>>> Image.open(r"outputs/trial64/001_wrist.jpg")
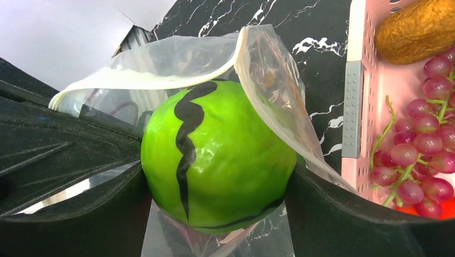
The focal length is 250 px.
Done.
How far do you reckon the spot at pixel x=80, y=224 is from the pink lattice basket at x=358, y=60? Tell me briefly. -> It comes to 21.5 cm.
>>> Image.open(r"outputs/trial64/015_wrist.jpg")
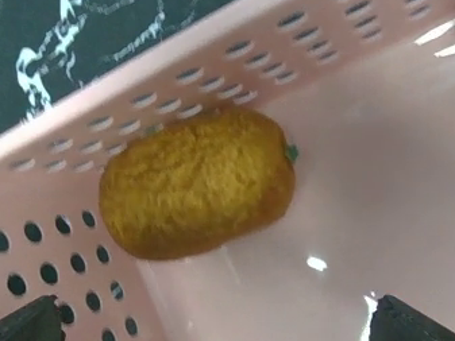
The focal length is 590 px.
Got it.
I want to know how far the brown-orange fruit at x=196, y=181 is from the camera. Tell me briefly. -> Approximately 17.3 cm.
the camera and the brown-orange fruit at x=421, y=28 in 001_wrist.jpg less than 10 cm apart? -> No.
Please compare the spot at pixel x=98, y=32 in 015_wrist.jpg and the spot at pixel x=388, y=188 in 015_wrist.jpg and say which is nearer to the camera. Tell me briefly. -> The spot at pixel x=388, y=188 in 015_wrist.jpg sits closer.
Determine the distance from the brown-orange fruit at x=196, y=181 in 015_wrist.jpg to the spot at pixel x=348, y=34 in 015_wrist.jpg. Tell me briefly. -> I'd say 6.2 cm.
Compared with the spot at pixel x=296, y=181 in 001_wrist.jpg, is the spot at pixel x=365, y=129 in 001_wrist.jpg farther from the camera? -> Yes.
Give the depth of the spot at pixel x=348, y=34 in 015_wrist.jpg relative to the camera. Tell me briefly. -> Close to 17.6 cm.
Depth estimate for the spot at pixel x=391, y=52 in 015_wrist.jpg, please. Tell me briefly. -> Maybe 20.2 cm.
